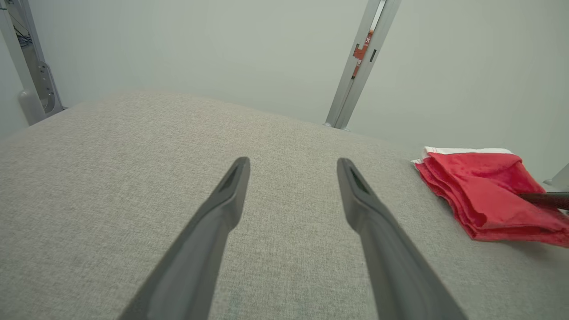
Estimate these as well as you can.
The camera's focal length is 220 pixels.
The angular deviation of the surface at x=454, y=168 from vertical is 80°.
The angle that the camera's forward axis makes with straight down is 52°.
